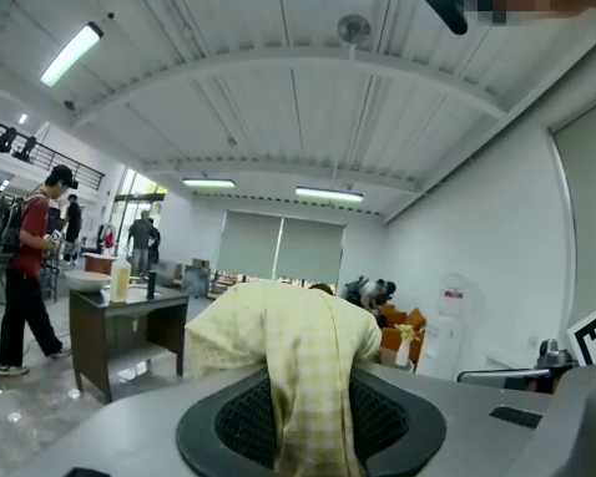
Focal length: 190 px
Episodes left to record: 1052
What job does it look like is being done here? Probably handling a checked cloth
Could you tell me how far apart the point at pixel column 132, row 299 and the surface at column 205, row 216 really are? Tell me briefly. About 4.26 m, straight-line.
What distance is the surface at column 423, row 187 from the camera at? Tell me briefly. Estimated at 2.65 m.
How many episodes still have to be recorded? There are 1052 episodes left to record.
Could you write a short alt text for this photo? A yellow and white checked cloth is draped over a dark mesh-sided object in a bright white room with people in the background.
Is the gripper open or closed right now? I can't tell, because the gripper's jaws can't be made out clearly in this view.
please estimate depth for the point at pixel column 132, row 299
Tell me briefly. Roughly 0.88 m from the viewpoint.
